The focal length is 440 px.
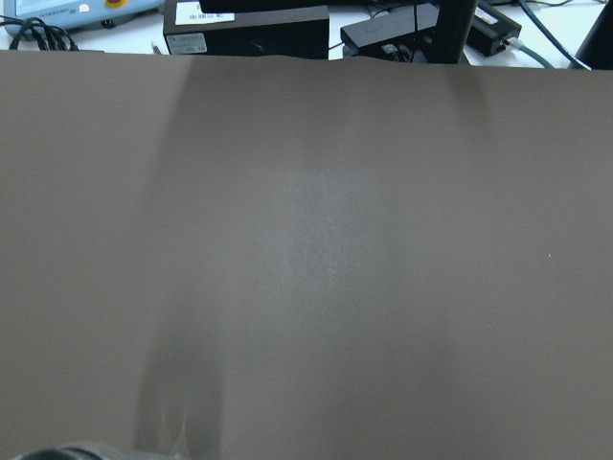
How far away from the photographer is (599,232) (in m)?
0.39

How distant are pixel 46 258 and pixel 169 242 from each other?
0.354ft

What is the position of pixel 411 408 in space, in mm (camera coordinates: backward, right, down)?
(-322, 75, 131)

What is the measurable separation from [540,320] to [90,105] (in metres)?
0.48

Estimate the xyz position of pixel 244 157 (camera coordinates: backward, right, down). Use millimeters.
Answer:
(-439, -62, -70)

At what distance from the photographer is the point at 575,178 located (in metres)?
0.42

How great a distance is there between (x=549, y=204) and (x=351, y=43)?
0.34m

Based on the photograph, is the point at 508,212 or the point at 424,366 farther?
the point at 508,212

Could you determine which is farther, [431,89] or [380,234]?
[431,89]

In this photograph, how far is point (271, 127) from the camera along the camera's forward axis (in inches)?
18.00

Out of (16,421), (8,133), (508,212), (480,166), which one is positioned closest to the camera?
(16,421)

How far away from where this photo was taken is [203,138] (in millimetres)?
452

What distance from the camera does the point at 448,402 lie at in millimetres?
323

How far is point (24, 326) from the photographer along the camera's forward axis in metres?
0.36

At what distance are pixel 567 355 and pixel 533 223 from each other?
0.12 m

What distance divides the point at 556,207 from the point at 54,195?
46.8 centimetres

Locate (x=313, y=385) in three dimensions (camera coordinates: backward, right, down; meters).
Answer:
(-0.332, 0.005, 0.118)

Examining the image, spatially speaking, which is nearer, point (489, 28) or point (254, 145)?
point (254, 145)

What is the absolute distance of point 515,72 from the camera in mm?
487

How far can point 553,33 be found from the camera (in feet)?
2.19

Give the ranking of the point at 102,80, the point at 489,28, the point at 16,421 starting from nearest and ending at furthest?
the point at 16,421, the point at 102,80, the point at 489,28

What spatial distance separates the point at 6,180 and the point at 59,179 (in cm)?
5.4

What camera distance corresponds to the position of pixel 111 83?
49.4 cm
